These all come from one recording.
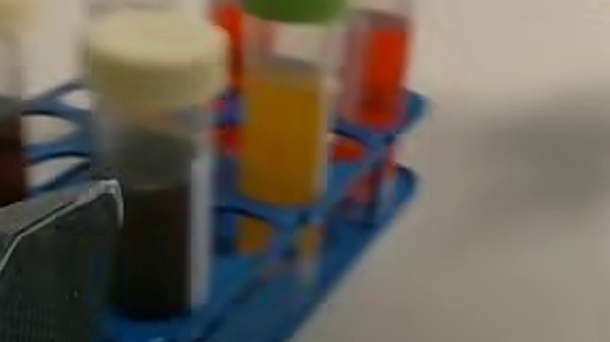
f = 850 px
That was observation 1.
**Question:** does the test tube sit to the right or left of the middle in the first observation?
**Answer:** left

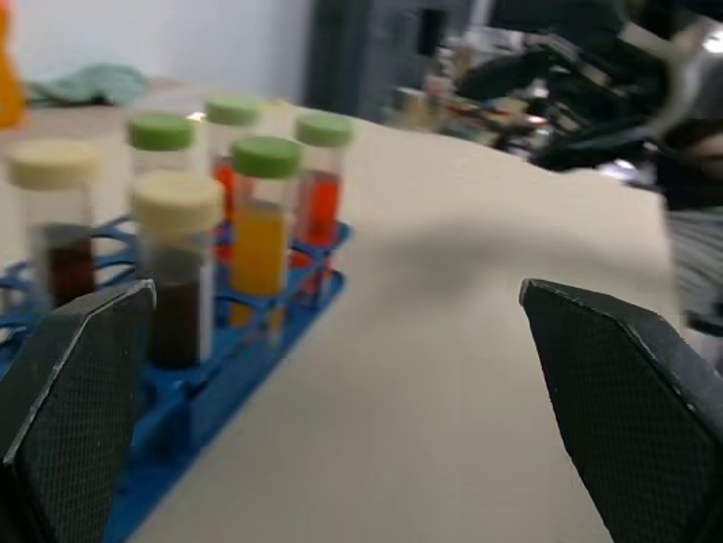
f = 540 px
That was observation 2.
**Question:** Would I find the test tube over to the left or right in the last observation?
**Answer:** left

